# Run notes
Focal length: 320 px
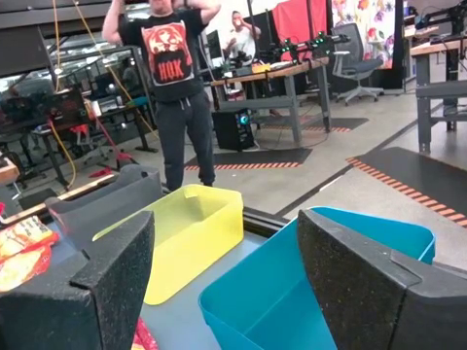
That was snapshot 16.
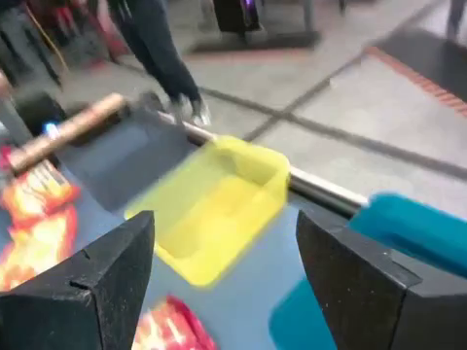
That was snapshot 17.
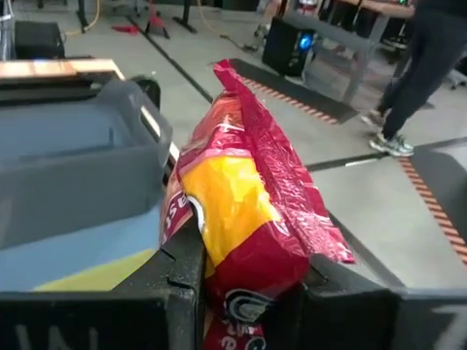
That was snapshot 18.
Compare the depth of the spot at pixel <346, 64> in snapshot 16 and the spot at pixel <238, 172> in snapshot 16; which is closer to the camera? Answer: the spot at pixel <238, 172> in snapshot 16
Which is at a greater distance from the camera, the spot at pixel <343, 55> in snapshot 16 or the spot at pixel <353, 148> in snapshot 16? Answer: the spot at pixel <343, 55> in snapshot 16
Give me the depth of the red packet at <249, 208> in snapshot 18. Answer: about 0.08 m
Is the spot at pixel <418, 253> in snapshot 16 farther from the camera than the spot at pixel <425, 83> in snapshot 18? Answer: no
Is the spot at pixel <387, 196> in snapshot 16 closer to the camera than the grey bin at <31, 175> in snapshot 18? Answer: no
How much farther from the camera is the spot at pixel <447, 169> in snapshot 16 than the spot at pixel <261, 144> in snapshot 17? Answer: 0.35 m
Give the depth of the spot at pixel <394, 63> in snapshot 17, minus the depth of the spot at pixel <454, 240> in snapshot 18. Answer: 0.58 m
